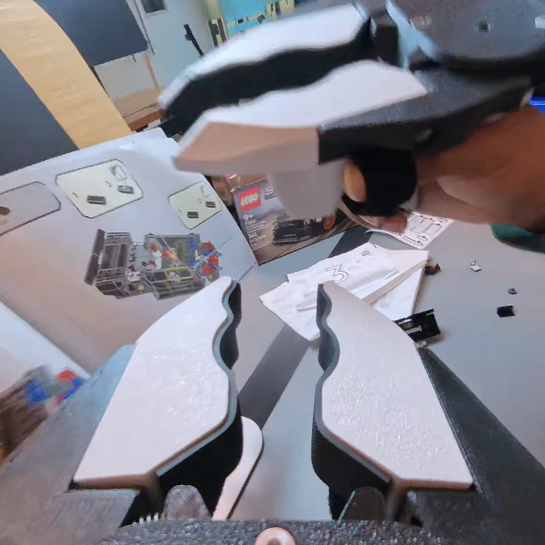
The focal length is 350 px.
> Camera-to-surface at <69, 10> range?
0.341 metres
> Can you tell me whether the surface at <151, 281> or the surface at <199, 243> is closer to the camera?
the surface at <151, 281>
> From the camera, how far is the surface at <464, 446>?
0.064 metres
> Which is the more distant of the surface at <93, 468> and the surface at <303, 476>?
the surface at <303, 476>
